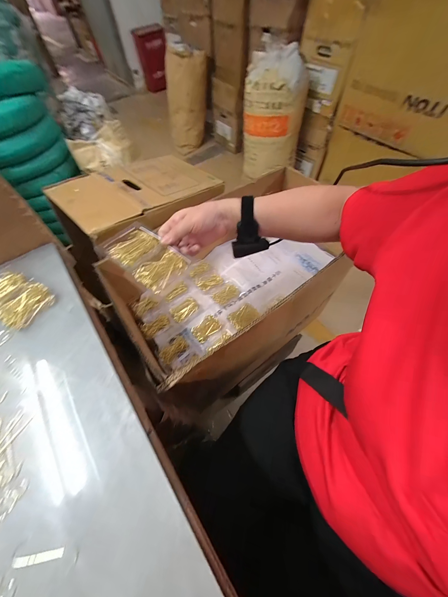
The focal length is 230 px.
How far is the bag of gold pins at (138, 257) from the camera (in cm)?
35.9
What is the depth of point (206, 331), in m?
0.558
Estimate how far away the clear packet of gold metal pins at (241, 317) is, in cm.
56.6
